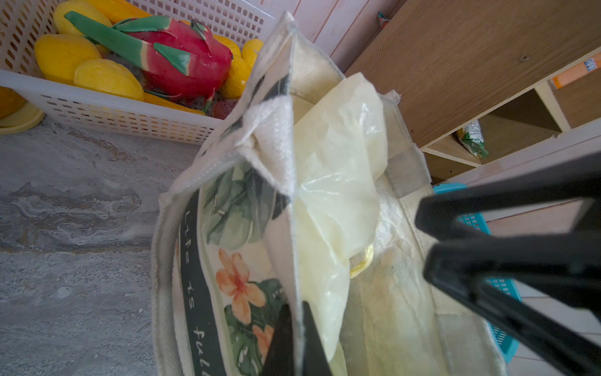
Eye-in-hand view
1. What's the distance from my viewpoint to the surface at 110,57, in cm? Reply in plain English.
The surface at 110,57 lies at roughly 25.5 cm from the camera.
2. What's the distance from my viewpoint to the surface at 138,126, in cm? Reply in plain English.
The surface at 138,126 lies at roughly 25.8 cm from the camera.
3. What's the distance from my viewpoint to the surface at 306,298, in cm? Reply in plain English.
The surface at 306,298 lies at roughly 8.2 cm from the camera.
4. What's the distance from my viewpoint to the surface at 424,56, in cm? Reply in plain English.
The surface at 424,56 lies at roughly 37.4 cm from the camera.
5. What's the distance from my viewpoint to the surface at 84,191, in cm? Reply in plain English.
The surface at 84,191 lies at roughly 24.5 cm from the camera.
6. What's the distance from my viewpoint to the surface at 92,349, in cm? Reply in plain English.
The surface at 92,349 lies at roughly 20.7 cm from the camera.
